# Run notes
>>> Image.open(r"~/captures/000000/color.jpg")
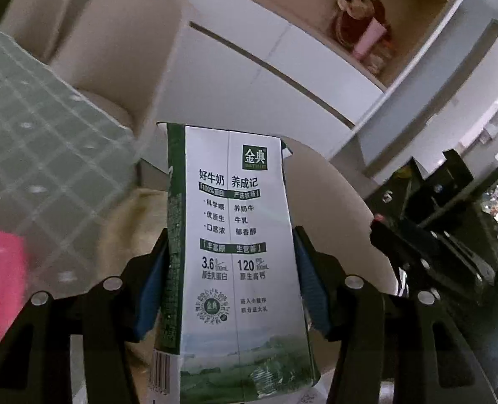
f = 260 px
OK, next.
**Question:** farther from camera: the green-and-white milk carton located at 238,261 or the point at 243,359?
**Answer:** the green-and-white milk carton located at 238,261

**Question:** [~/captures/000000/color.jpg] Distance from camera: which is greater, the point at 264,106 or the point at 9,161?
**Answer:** the point at 264,106

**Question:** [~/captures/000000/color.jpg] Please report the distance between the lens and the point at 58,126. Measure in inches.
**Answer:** ~11 inches

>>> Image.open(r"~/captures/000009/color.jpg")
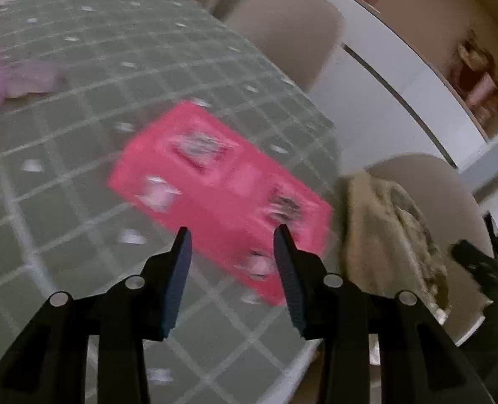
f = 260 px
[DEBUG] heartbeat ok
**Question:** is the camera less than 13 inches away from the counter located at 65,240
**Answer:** yep

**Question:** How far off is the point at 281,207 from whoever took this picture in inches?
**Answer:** ~8 inches

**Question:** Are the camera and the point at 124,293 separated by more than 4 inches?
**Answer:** nope

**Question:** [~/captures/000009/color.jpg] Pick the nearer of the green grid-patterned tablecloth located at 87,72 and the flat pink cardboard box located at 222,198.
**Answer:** the flat pink cardboard box

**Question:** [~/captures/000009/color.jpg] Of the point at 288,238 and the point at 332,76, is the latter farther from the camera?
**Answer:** yep

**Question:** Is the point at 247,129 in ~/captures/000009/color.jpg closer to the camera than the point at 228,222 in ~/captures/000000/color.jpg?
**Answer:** nope

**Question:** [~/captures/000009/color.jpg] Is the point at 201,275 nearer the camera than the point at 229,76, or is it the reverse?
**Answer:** the point at 201,275

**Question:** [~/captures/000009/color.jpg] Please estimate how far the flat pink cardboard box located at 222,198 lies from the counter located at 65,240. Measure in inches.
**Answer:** ~5 inches

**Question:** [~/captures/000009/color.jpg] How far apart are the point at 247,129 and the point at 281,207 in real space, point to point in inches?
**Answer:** ~5 inches

